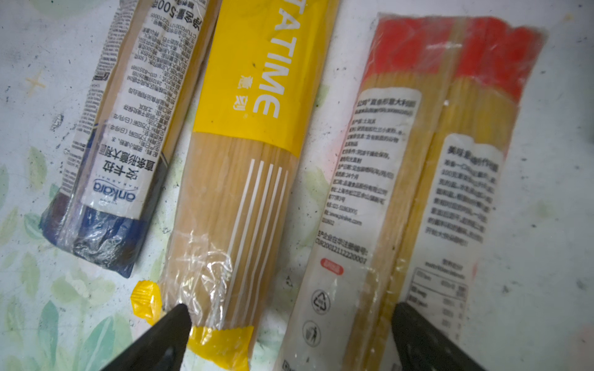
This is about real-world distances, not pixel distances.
How far do you reckon the spot at pixel (x=158, y=143) is from the spot at pixel (x=349, y=194)?

About 14.1 centimeters, straight-line.

depth of the spot at pixel (x=89, y=58)

Around 20.6 centimeters.

In three-dimensional space, how far apart are the spot at pixel (x=363, y=135) and the spot at pixel (x=94, y=269)?

Roughly 23.1 centimeters.

From this vantage point, how far off is the spot at pixel (x=178, y=42)?

15.3 centimeters, roughly.

So how far away from us is the spot at pixel (x=289, y=196) in this picture?

The camera is 13.4 centimeters from the spot at pixel (x=289, y=196).

What's the difference between how far the spot at pixel (x=94, y=269) is and how far the spot at pixel (x=349, y=194) is from the camera?

Looks like 6.2 centimeters.

What distance is the spot at pixel (x=363, y=135) from the camera at?

Roughly 11.7 centimeters.

how far apart the spot at pixel (x=178, y=42) and the spot at pixel (x=289, y=196)

The distance is about 13.5 centimeters.

